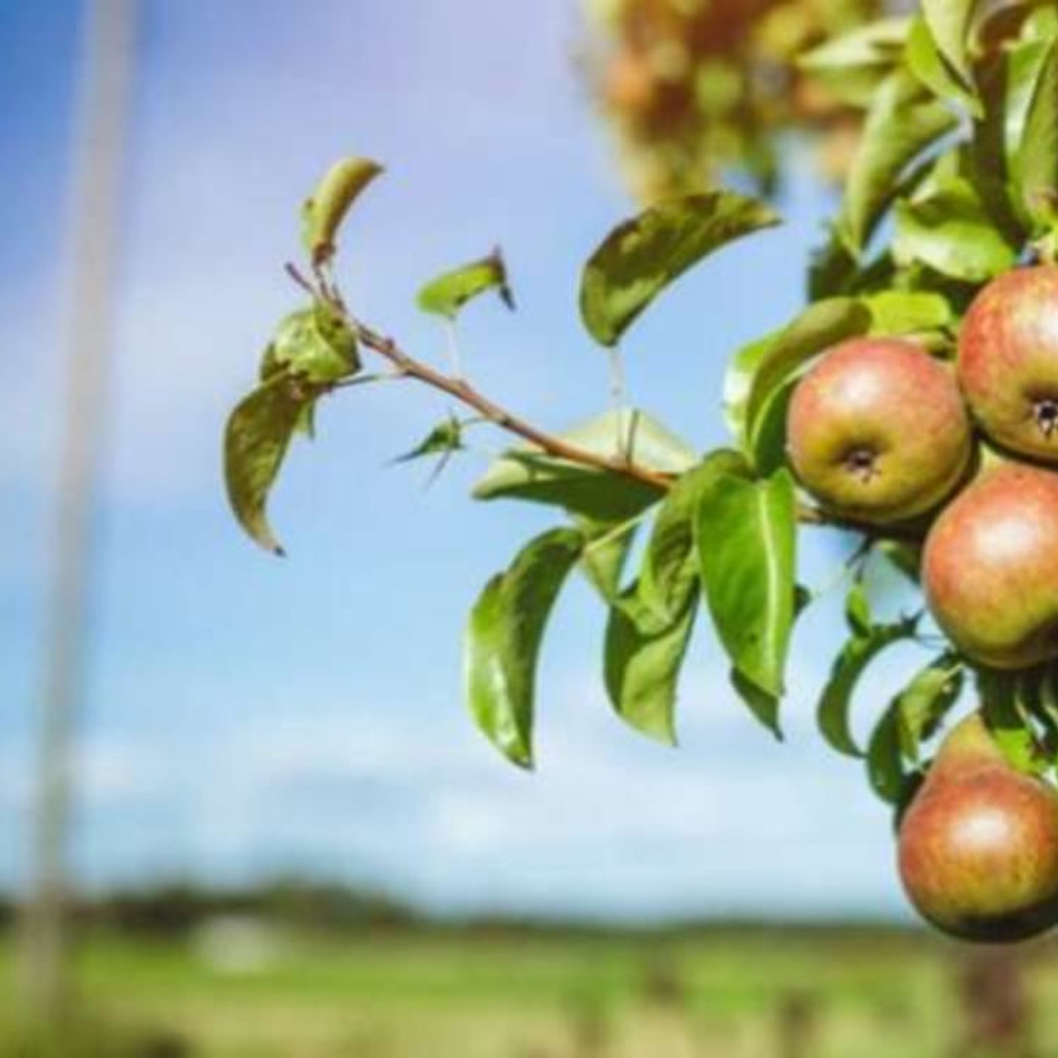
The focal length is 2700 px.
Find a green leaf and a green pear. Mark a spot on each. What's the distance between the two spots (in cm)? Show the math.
Green leaf: pixel (514, 642), depth ≈ 91.3 cm
Green pear: pixel (989, 845), depth ≈ 85.9 cm
Gap in the image plane ≈ 16.4 cm
Depth gap = 91.3 - 85.9 = 5.4 cm
Total distance = sqrt(gap in the image plane^2 + depth gap^2) = sqrt(16.4^2 + 5.4^2) = 17.3 cm
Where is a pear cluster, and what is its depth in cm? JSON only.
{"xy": [1002, 564], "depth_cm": 83.1}
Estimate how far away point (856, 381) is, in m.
0.86
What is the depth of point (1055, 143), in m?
0.92
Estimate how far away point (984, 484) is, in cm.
86.8
